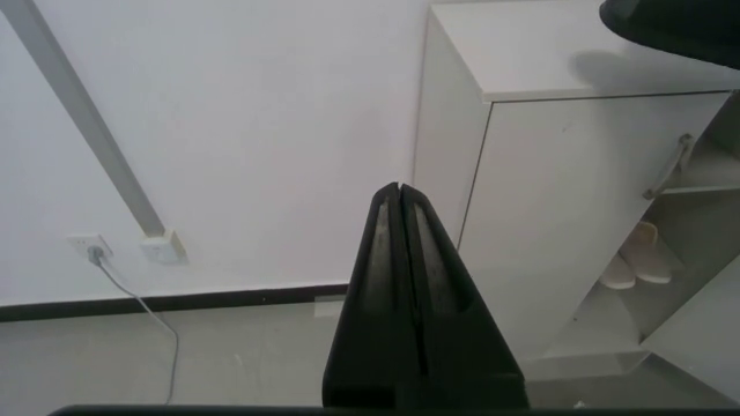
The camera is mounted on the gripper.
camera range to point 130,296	1038 mm
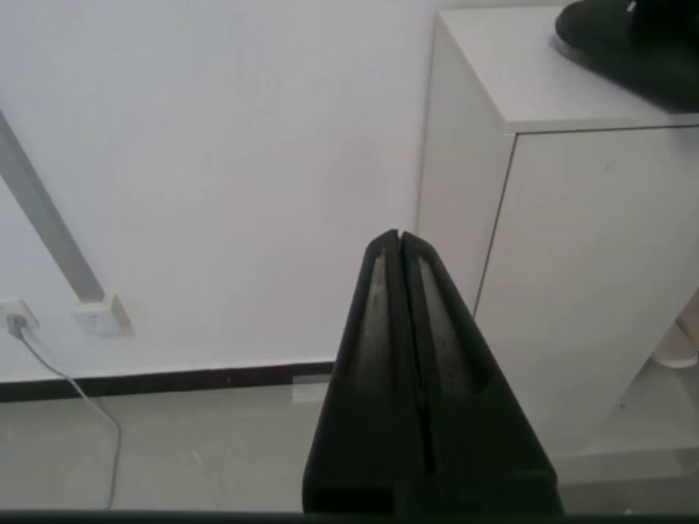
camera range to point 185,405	1082 mm
